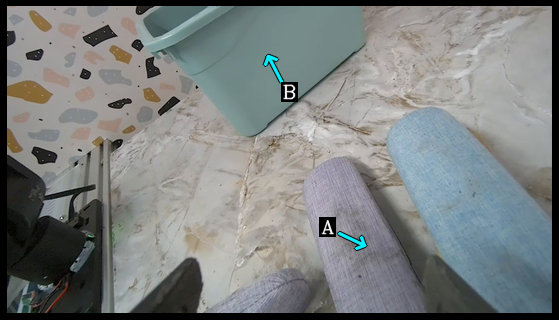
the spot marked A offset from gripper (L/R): right by 4 centimeters
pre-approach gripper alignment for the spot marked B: left by 6 centimeters, then up by 1 centimeter
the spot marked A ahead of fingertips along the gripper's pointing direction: 7 centimeters
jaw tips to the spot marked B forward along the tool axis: 28 centimeters
